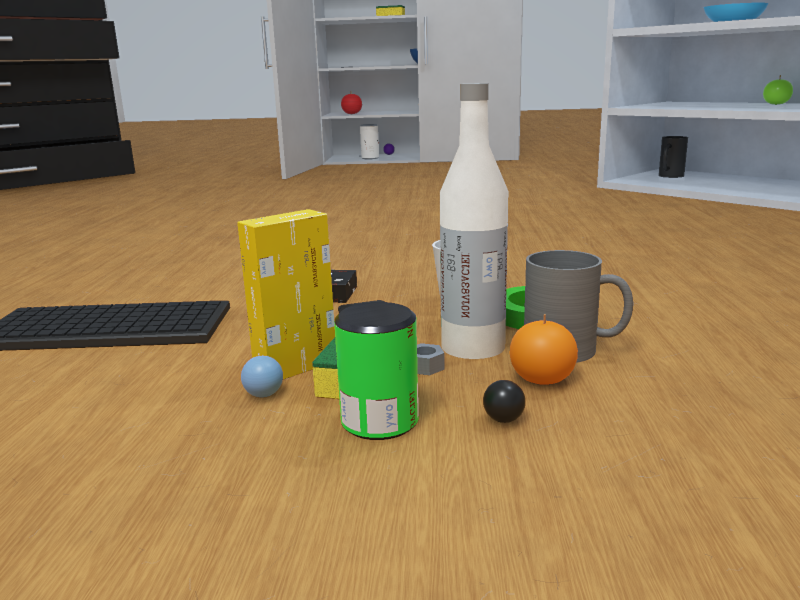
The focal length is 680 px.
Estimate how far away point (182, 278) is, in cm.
112.9
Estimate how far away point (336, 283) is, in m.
0.98
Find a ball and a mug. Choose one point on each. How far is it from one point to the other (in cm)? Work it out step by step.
Ball: pixel (261, 376), depth ≈ 68.2 cm
Mug: pixel (572, 295), depth ≈ 73.6 cm
Offset in the image plane ≈ 33.6 cm
Depth offset = 73.6 − 68.2 = 5.4 cm
Straight-line distance = √(offset in the image plane² + depth offset²) = √(33.6² + 5.4²) = 34.0 cm
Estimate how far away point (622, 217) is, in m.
1.47
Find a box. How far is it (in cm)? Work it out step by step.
Location: (288, 287)
Opposite edges: (281, 214), (298, 373)
Size in the image = √((298 − 281)² + (373 − 214)²) = 160 px
Physical size ≈ 17.7 cm
Depth = focal length × physical size ÷ size in the image = 680 × 17.7 ÷ 160 = 75.2 cm
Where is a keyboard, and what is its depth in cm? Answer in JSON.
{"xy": [111, 325], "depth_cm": 87.5}
